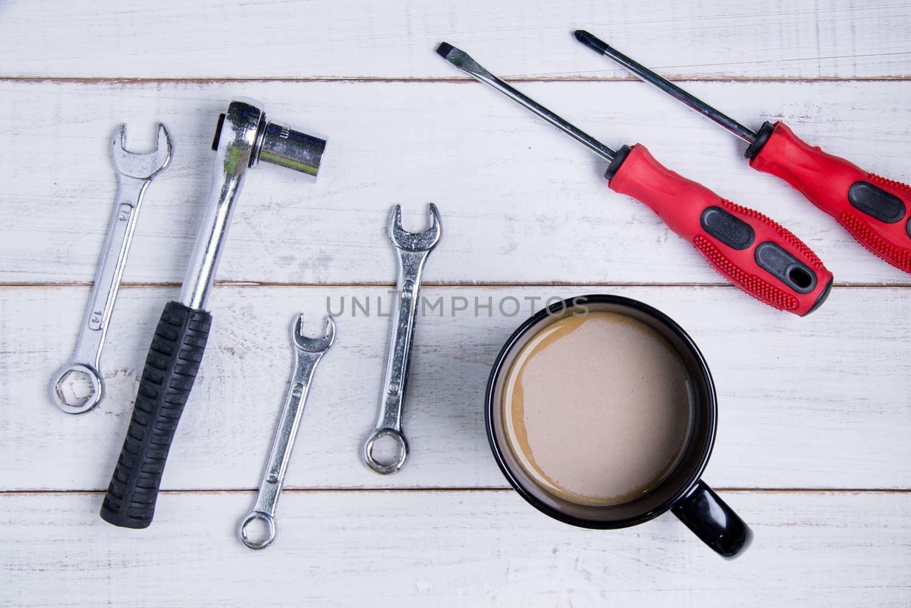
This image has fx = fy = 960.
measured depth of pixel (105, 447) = 44.0 cm
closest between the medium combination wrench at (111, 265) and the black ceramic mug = The black ceramic mug
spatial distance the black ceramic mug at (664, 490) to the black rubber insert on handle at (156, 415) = 21.4 cm
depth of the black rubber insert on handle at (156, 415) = 41.0 cm
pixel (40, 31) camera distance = 44.2 cm
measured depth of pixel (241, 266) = 44.0 cm
